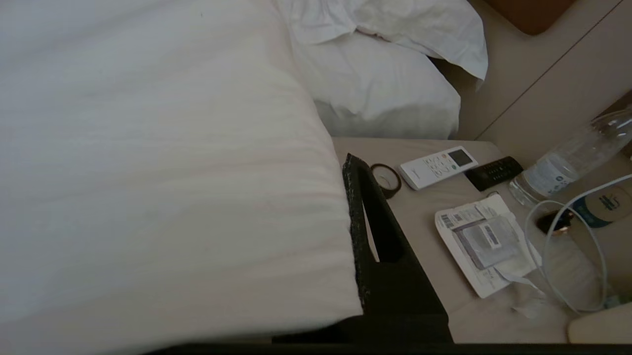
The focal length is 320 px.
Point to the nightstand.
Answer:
(445, 291)

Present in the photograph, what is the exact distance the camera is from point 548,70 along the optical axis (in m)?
0.666

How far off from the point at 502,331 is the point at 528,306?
3.02 inches

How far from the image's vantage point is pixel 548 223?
0.600m

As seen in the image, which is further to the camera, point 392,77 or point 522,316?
point 392,77

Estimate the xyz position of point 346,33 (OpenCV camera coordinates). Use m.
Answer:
(0.049, -0.245, 0.540)

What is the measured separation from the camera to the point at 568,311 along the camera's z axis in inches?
19.32

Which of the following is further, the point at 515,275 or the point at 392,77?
the point at 392,77

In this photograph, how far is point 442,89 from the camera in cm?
65.4

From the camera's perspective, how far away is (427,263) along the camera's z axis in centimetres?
44.0

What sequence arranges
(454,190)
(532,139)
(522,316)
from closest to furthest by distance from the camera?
(522,316) < (454,190) < (532,139)

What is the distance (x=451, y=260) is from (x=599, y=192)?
358 mm

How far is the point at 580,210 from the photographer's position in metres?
0.605

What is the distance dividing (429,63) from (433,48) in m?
0.051

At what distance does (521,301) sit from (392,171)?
0.881ft

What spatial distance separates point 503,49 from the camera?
73.0 cm

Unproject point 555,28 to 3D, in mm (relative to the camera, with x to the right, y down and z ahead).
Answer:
(488, -305, 648)

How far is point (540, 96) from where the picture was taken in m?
0.684
